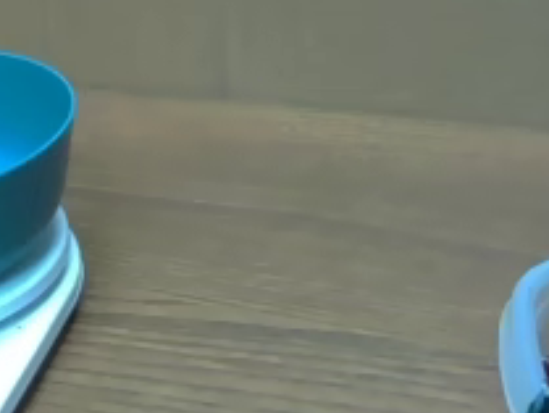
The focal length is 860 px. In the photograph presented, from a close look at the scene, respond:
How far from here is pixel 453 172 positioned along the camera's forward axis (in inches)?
22.20

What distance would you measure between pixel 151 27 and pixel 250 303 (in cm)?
28.5

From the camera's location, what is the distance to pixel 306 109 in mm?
642

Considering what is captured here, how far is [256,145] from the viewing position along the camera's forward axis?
0.59 meters

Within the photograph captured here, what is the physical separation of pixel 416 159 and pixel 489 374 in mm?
204

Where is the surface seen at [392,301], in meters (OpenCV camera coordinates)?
(0.055, 0.045, 0.442)

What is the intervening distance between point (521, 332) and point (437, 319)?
12.8 cm

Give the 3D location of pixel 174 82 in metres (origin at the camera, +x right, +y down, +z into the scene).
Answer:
(-0.078, -0.095, 0.654)

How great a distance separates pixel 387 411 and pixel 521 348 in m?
0.09

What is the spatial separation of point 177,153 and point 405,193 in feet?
0.48

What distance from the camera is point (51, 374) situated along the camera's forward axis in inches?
14.84

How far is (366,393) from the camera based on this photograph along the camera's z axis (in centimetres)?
38.3

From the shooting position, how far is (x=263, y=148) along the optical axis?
0.58m

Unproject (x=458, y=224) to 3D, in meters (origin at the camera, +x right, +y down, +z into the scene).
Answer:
(0.099, 0.009, 0.509)

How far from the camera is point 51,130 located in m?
0.41

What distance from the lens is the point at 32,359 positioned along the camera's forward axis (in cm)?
35.4

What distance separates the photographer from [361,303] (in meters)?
0.44
